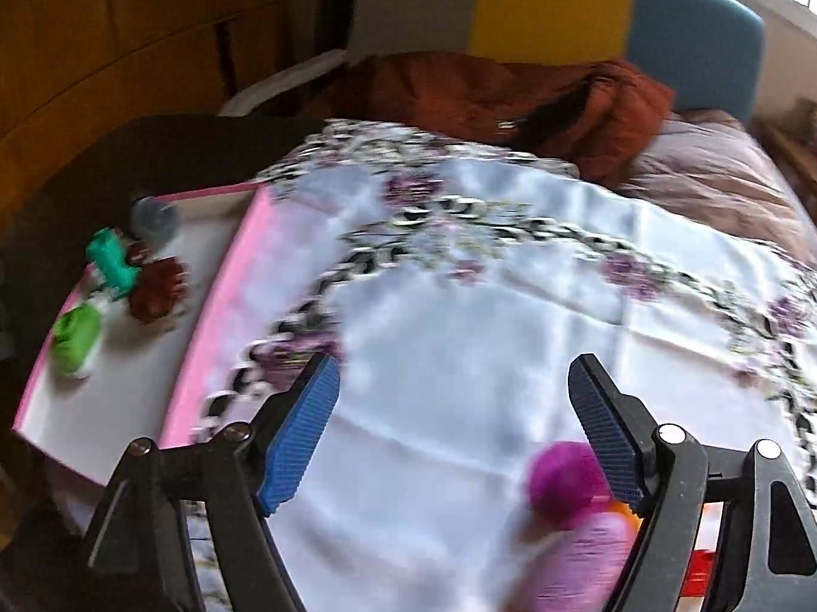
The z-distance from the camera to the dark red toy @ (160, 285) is 21.2cm.
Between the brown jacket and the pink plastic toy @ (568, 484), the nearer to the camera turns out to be the pink plastic toy.
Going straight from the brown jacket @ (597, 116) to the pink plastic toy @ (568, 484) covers 55.4cm.
